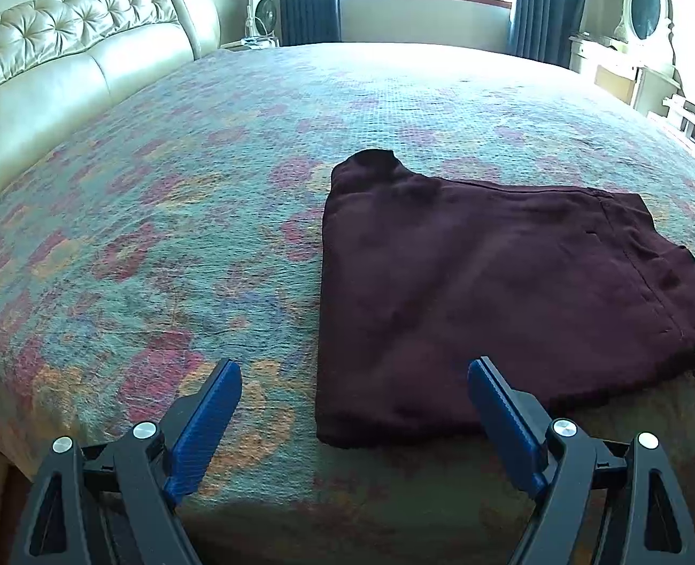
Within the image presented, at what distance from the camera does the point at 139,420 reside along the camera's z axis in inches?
6.28

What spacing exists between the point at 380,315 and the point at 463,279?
60mm

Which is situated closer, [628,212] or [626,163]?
[628,212]

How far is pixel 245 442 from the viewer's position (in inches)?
6.17

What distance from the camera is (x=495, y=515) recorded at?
0.123 m

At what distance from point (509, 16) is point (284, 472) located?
11.312 feet

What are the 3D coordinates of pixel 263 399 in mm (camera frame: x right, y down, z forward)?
(-48, 67, 174)

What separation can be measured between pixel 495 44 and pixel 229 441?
334.7cm

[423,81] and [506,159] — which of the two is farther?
[423,81]

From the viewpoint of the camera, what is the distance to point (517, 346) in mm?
161

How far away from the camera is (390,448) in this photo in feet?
0.506

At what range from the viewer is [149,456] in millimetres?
61

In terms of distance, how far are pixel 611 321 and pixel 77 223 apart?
0.558 meters

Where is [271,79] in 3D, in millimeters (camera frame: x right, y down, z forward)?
(-203, -532, 724)

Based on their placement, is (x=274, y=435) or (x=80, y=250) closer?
(x=274, y=435)

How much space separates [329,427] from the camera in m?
0.145

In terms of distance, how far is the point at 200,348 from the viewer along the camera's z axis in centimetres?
19.8

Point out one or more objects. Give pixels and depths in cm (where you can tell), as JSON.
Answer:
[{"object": "cream tufted headboard", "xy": [32, 60]}, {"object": "oval mirror", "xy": [643, 7]}, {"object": "bed", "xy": [165, 215], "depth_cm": 30.6}]
